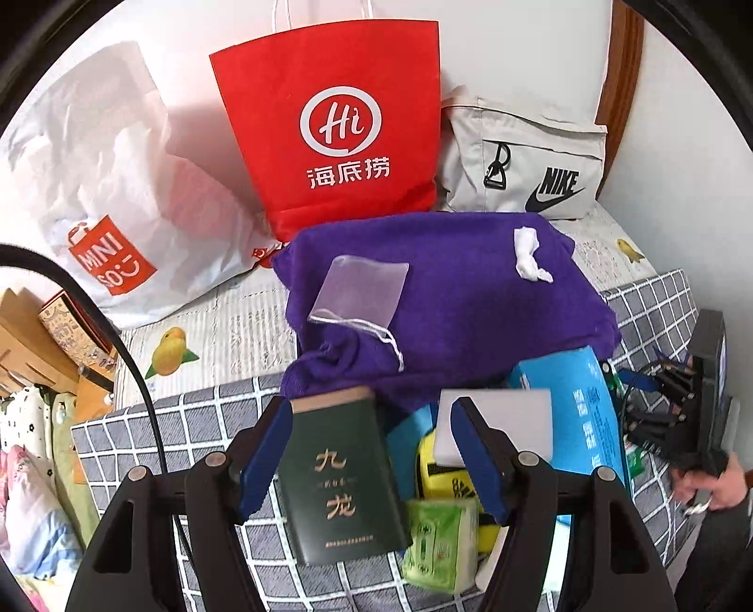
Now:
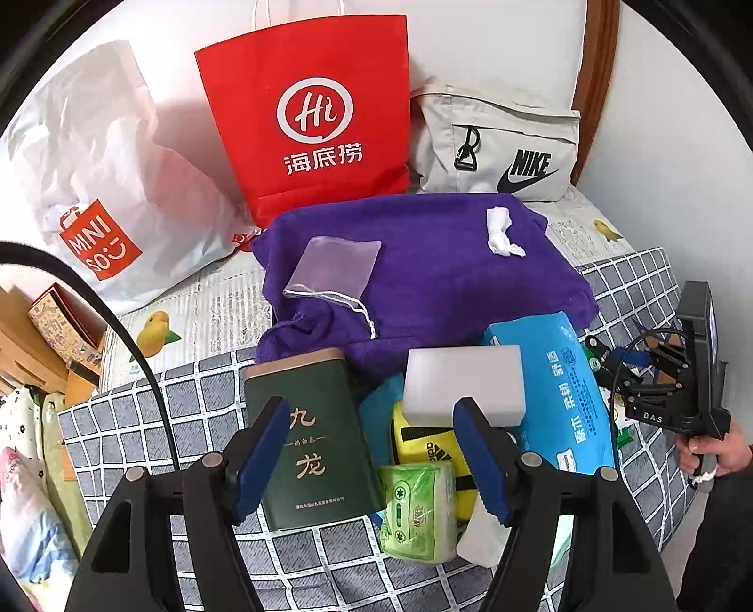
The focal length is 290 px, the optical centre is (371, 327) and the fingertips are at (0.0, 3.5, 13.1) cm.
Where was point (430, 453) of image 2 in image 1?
[455, 489]
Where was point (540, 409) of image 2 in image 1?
[564, 450]
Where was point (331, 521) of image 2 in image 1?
[360, 558]
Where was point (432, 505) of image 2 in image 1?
[456, 541]
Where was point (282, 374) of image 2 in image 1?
[312, 413]
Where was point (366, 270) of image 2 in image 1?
[394, 296]
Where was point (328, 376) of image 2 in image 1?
[358, 416]
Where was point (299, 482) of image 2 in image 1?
[329, 521]
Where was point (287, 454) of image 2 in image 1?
[317, 494]
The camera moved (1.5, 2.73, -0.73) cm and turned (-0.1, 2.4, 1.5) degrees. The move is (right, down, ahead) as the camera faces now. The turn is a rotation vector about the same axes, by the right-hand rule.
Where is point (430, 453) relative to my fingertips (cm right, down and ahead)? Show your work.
Same point in image 1: (455, 489)
Lens distortion: too large to triangulate
Depth ≈ 20.0 cm
Right of the camera ≈ 4.4 cm
Down from the camera ≈ 9.5 cm
Offset = (right, down, depth) - fingertips = (4.4, 9.5, 20.0) - (0.0, 3.5, 13.1) = (4.4, 6.0, 6.9) cm
Between the fingers? no
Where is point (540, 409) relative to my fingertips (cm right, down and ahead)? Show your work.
Same point in image 1: (564, 450)
Lens distortion: too large to triangulate
Depth ≈ 18.2 cm
Right of the camera ≈ 12.5 cm
Down from the camera ≈ 6.1 cm
Offset = (right, down, depth) - fingertips = (12.5, 6.1, 18.2) - (0.0, 3.5, 13.1) = (12.5, 2.6, 5.1) cm
Between the fingers? no
